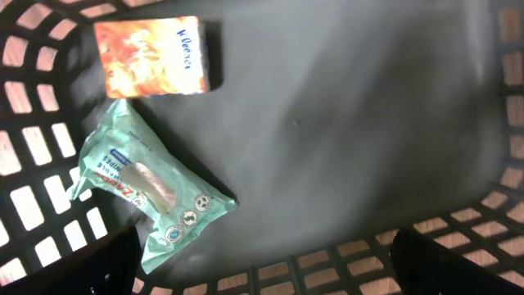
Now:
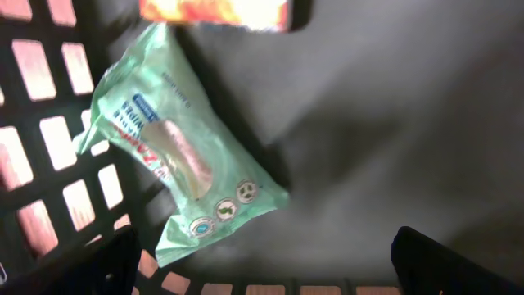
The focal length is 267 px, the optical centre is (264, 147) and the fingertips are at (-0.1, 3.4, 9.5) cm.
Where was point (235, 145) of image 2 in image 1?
[188, 171]
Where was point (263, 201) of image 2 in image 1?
[216, 208]
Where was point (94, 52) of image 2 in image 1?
[73, 126]
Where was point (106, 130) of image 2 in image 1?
[92, 178]
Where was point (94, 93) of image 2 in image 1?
[80, 153]
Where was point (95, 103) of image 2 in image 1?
[81, 161]
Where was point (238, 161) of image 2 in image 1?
[192, 182]
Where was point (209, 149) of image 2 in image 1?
[170, 177]
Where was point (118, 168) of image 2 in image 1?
[100, 209]
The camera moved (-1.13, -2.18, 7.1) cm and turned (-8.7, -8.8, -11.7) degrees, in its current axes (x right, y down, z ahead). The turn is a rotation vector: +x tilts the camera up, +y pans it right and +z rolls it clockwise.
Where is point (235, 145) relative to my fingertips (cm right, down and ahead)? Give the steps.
Same point in image 1: (188, 171)
Lens distortion: small
Corrected for the turn = (188, 171) rotated by (8.7, 8.8, 11.7) degrees = (231, 119)
Parallax in y = 119 - 145 = -26 px
Pixels from centre = 119 - 147 = -28 px
Depth = (focal length * move down - pixels from centre * move ahead) / parallax = (267 * (-2.18) - (-28) * 7.1) / (-26) = (-582.06 - (-198.8)) / (-26) = -383.26 / (-26) = 14.7 cm
Right of the camera = (x - centre x) * depth / focal length = (235 - 264) * 14.7 / 267 = -1.6 cm
Down from the camera = (y - centre y) * depth / focal length = (145 - 147) * 14.7 / 267 = -0.1 cm
From the fingertips = (right, down, depth) - fingertips = (-1.6, -0.1, 14.7) - (-0.1, 3.4, 9.5) = (-1.5, -3.5, 5.2) cm
Between the fingers? no
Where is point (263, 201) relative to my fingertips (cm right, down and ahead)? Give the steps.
Same point in image 1: (216, 208)
Lens distortion: small
Corrected for the turn = (216, 208) rotated by (8.7, 8.8, 11.7) degrees = (251, 160)
Parallax in y = 160 - 201 = -41 px
Pixels from centre = 160 - 147 = 13 px
Depth = (focal length * move down - pixels from centre * move ahead) / parallax = (267 * (-2.18) - 13 * 7.1) / (-41) = (-582.06 - 92.3) / (-41) = -674.36 / (-41) = 16.4 cm
Right of the camera = (x - centre x) * depth / focal length = (263 - 264) * 16.4 / 267 = -0.1 cm
Down from the camera = (y - centre y) * depth / focal length = (201 - 147) * 16.4 / 267 = 3.3 cm
From the fingertips = (right, down, depth) - fingertips = (-0.1, 3.3, 16.4) - (-0.1, 3.4, 9.5) = (0.0, -0.1, 6.9) cm
Between the fingers? no
